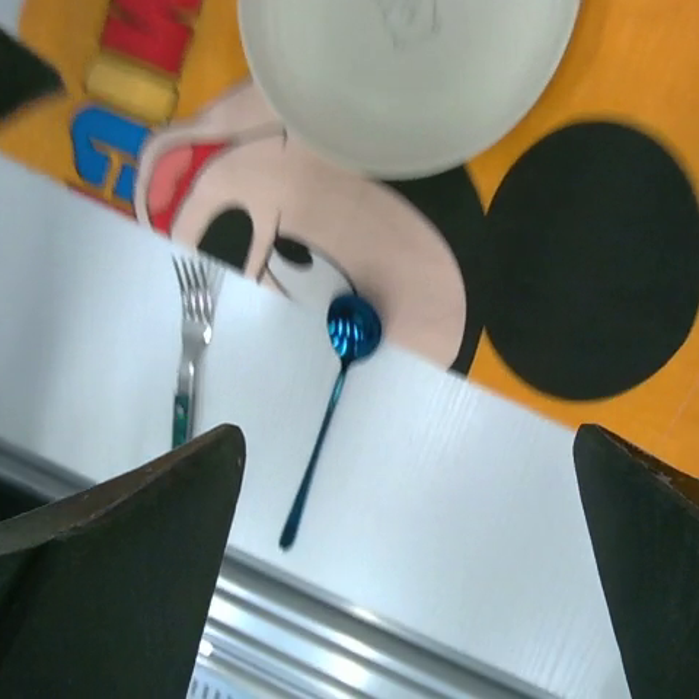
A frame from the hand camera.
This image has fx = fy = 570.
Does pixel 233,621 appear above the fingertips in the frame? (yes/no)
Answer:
no
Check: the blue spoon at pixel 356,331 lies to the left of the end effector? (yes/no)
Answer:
yes
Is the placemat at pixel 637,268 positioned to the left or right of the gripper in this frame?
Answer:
right
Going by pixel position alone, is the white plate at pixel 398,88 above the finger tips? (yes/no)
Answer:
yes
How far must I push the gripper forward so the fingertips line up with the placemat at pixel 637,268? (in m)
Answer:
0.171 m
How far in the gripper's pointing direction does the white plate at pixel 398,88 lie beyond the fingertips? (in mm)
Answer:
264 mm
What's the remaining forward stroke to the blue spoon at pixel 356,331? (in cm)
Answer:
16.5 cm
